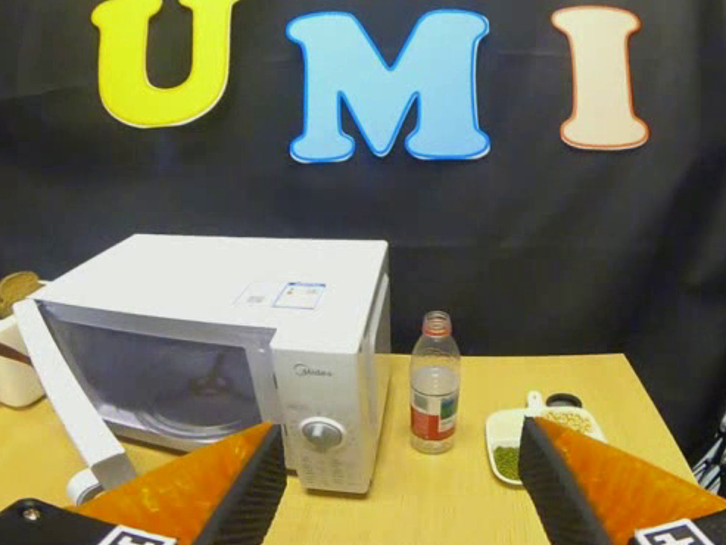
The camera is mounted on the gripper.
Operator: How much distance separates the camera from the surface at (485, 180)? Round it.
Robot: approx. 77 centimeters
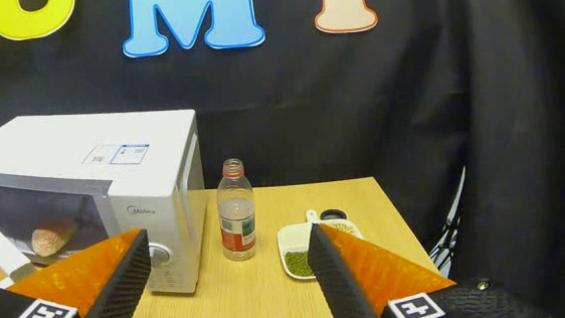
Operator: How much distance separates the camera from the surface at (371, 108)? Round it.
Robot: approx. 81 centimeters
